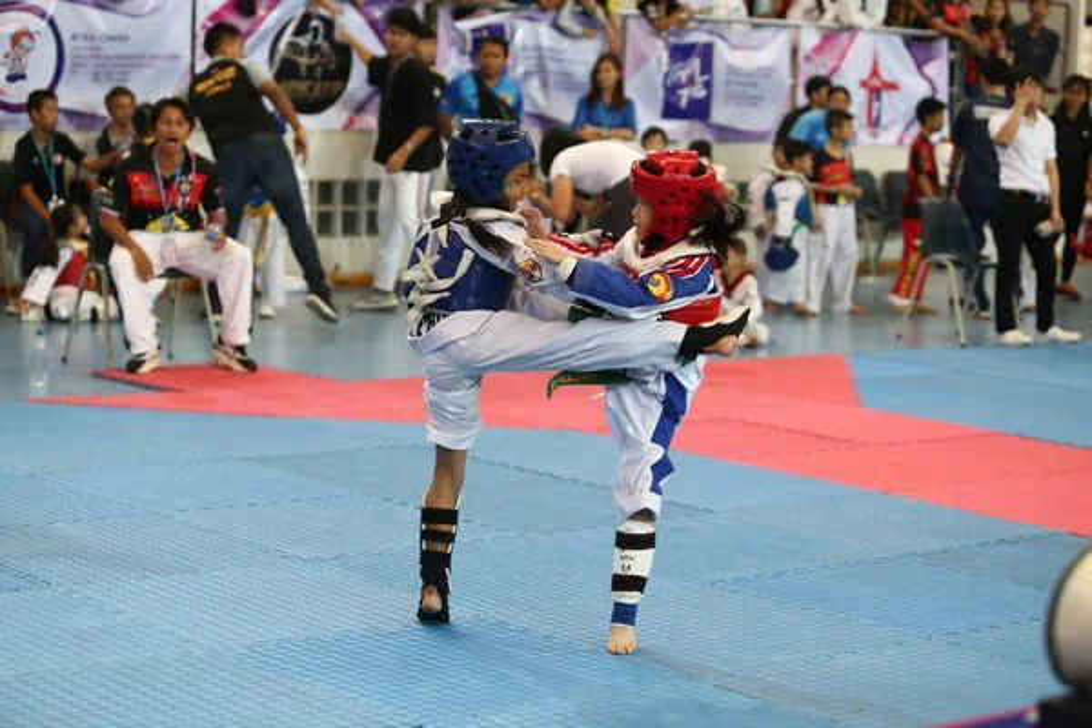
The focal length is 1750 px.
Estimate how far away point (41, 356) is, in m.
9.94
